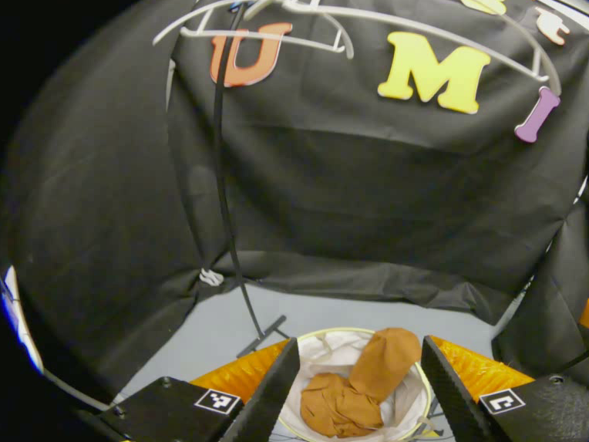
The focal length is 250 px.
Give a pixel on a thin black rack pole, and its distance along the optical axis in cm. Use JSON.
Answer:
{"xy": [222, 186], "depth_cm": 54.0}

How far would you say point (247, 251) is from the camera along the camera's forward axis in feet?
3.96

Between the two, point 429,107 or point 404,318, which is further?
point 404,318

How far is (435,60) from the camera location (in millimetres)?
518

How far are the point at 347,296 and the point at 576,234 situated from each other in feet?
3.60

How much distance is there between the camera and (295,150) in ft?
2.66

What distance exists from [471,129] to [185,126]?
1.01 meters

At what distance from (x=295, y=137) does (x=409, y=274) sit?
801 mm

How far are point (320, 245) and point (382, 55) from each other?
2.797ft

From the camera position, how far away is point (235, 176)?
941mm

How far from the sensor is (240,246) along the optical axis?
3.941 ft

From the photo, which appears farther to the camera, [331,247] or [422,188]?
[331,247]

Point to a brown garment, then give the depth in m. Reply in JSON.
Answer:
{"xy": [359, 391], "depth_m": 0.443}

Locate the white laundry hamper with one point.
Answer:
(404, 409)

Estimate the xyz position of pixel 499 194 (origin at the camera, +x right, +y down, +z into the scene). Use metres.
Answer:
(0.700, -0.123, 0.654)

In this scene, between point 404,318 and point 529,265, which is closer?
point 529,265

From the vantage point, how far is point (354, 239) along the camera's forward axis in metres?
0.97

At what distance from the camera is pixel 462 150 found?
633mm

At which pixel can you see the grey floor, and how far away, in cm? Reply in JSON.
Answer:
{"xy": [219, 332], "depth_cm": 106.1}

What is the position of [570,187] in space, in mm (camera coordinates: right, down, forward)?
(994, -185, 483)

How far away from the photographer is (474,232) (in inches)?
29.97
